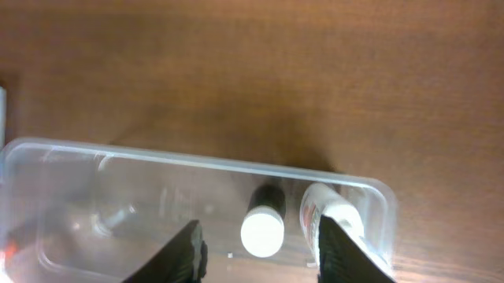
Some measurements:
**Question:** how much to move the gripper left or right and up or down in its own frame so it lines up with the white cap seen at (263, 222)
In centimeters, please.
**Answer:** right by 0.9 / down by 5.5

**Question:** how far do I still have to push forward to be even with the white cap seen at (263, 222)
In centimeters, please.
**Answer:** 6.7

